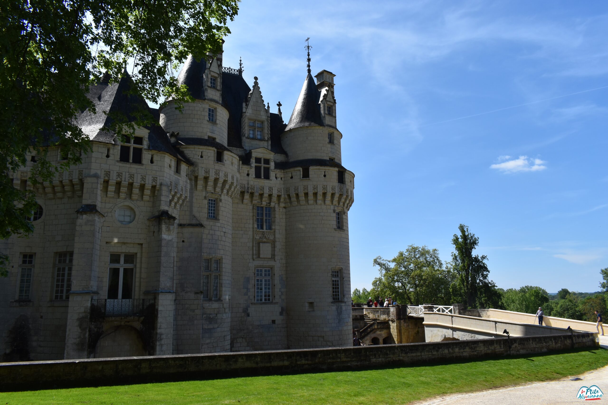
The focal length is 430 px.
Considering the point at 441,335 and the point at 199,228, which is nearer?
the point at 199,228

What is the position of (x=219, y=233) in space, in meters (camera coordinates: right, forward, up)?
(-4.94, 25.11, -1.80)

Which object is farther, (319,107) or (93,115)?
(319,107)

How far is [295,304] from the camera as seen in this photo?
27875 millimetres

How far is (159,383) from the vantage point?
12008 mm

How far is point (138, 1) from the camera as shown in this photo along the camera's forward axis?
13.8m

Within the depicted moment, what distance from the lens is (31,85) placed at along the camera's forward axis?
1245 centimetres

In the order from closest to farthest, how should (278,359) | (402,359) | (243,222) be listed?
1. (278,359)
2. (402,359)
3. (243,222)

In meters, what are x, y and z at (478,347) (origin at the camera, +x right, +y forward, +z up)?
(7.75, 19.08, -6.42)

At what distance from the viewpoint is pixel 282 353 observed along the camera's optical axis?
14.2 metres

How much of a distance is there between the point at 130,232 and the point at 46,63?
1014 centimetres

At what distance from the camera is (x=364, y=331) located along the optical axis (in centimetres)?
3478

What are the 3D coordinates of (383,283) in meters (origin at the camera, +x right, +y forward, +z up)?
(11.74, 63.78, -12.00)

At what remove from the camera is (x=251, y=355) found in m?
13.9

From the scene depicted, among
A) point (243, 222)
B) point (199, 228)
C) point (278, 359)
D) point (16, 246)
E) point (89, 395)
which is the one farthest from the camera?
point (243, 222)

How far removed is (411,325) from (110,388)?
27734 millimetres

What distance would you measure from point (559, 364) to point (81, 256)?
2135 centimetres

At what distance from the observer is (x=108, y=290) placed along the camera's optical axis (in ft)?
65.4

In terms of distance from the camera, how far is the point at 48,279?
19.8 m

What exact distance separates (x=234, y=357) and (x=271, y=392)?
238 centimetres

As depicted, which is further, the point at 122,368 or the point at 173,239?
the point at 173,239

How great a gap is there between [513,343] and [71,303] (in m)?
19.9

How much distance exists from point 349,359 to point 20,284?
50.7 feet
